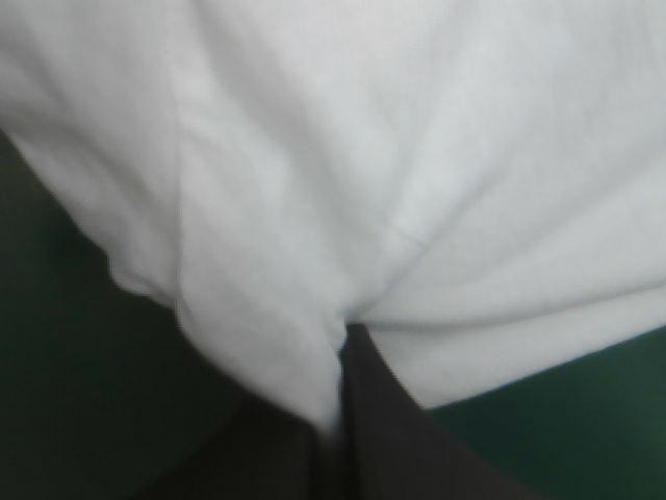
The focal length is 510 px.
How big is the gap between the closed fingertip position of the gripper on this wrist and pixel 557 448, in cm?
5.7

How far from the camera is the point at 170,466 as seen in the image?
0.113 metres

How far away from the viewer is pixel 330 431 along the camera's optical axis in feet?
0.278

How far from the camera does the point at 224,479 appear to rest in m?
0.062

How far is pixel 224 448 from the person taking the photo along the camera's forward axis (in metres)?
0.070

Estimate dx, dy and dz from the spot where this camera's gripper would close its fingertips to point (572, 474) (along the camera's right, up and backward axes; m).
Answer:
(0.058, -0.030, -0.008)

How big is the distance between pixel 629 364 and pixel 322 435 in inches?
2.91

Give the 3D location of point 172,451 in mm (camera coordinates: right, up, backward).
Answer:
(-34, -49, -112)

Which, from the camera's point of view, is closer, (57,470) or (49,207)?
(49,207)

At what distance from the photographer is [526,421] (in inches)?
4.68

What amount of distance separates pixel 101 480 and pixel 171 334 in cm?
4.3

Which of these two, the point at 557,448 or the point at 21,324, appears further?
the point at 557,448

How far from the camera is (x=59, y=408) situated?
0.103m

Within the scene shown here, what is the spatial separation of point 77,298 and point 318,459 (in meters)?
0.051

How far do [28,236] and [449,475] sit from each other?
0.075 m

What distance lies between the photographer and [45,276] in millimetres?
91

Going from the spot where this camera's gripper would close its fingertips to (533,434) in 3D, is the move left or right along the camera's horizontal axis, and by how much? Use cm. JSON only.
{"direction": "right", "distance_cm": 4.6}

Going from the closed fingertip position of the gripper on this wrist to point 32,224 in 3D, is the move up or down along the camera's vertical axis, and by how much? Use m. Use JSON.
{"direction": "up", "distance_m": 0.032}

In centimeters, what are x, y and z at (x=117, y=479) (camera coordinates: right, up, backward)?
(-4.6, -5.6, -11.4)

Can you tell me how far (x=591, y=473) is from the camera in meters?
0.129

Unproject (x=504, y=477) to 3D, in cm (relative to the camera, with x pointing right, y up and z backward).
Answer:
(2.1, -3.1, -6.3)

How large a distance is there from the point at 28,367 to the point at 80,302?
1.8cm

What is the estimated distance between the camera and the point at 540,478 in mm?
127
